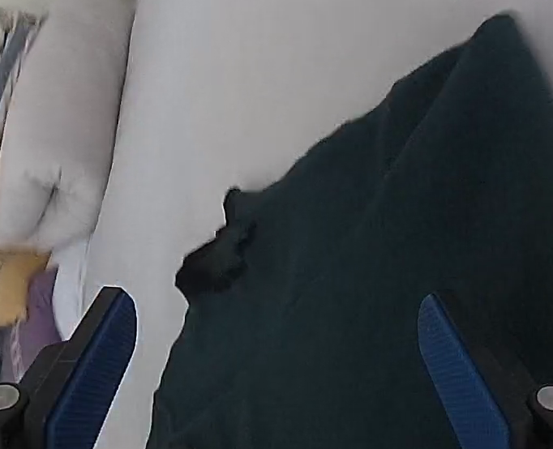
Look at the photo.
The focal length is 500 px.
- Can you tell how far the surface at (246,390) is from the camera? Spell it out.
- Twenty-nine centimetres
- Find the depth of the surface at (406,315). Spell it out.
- Eighteen centimetres
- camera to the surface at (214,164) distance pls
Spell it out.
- Forty-two centimetres
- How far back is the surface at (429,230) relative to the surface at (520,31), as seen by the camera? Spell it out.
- Three centimetres
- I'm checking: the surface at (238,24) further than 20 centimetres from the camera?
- Yep
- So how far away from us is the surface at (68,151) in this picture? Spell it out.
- One hundred eleven centimetres
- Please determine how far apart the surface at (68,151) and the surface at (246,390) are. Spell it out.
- Ninety-nine centimetres
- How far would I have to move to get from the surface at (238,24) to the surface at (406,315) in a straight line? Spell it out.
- Thirty-two centimetres
